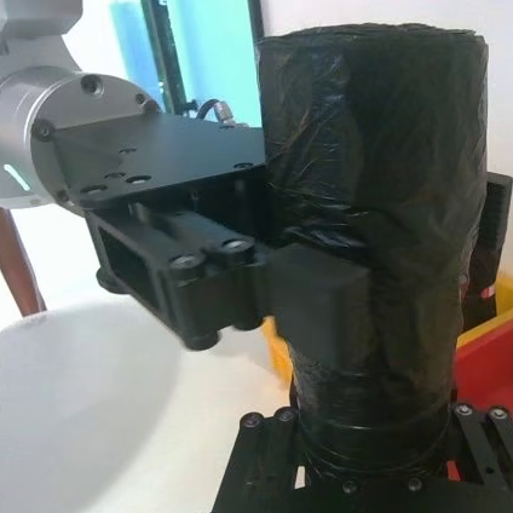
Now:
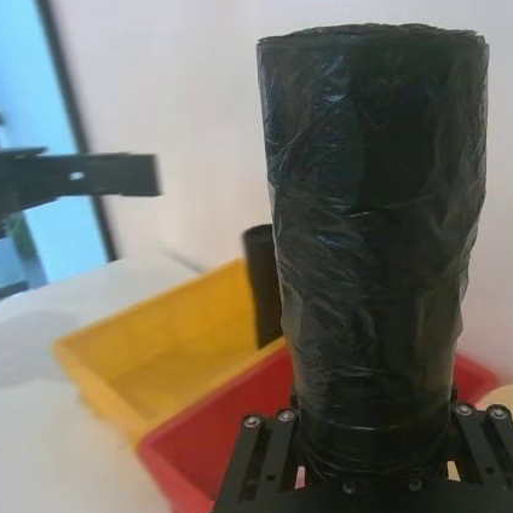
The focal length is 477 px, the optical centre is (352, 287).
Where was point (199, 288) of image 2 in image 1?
hidden
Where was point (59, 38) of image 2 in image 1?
[263, 28]
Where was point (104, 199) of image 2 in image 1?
hidden
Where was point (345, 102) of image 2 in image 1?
on the gripper
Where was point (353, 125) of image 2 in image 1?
on the gripper
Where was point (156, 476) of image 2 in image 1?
hidden
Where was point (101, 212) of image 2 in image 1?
hidden
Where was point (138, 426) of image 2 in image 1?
hidden
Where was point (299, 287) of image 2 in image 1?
on the gripper
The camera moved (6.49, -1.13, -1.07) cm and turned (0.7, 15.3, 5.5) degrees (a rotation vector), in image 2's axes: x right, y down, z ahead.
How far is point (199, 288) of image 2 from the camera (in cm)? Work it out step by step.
Same point in image 1: hidden, so can't triangulate
Depth ≈ 55.2 cm
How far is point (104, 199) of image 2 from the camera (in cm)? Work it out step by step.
Same point in image 1: hidden, so can't triangulate
Depth ≈ 88.1 cm
